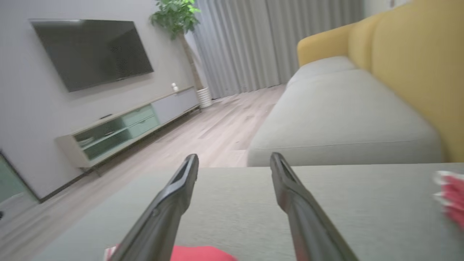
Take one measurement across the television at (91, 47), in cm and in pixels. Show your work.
True size ~ 76.1 cm
Edges: (85, 19), (100, 83)
Apparent size = sqrt((100 - 85)**2 + (83 - 19)**2) = 66 px
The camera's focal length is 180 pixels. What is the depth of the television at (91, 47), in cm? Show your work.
Depth = focal length * true size / apparent size = 180 * 76.1 / 66 = 207.5 cm
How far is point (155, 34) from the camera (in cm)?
296.1
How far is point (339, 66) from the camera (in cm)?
154.6
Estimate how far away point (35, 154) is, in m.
1.616
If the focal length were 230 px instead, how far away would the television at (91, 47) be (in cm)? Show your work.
Depth = focal length * true size / apparent size = 230 * 76.1 / 66 = 265.2 cm
